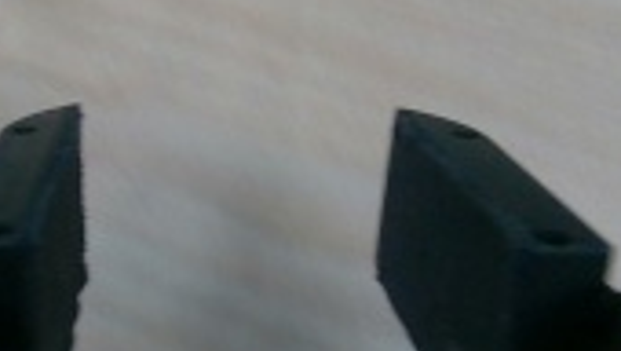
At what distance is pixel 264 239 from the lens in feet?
0.495

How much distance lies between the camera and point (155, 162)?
0.502ft

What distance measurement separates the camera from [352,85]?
17.0cm

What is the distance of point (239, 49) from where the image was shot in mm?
168

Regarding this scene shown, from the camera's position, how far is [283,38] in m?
0.172

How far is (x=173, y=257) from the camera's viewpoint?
145mm

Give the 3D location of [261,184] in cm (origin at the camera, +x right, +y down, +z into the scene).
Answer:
(-1.0, 0.2, 15.6)

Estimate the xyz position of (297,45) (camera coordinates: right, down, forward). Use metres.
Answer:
(-0.003, -0.028, 0.172)

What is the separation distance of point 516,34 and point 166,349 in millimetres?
104

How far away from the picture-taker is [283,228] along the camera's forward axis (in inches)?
6.01

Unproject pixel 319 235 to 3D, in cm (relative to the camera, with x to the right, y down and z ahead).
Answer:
(0.1, 1.1, 15.3)

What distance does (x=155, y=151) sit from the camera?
154 millimetres

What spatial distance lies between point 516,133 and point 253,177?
0.056 meters

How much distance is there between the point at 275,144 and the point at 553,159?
56 millimetres

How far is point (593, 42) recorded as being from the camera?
0.188 m
